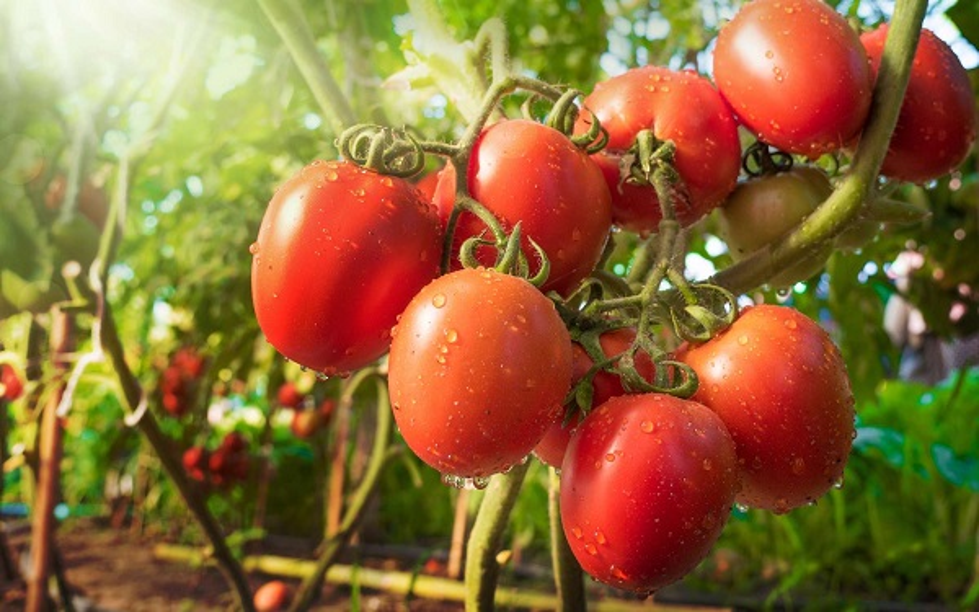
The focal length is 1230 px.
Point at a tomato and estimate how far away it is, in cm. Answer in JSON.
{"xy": [340, 263], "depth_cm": 39.0}
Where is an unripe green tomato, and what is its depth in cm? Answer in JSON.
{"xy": [775, 216], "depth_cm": 47.5}
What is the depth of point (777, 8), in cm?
45.3
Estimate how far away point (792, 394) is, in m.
0.390
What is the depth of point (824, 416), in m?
0.393
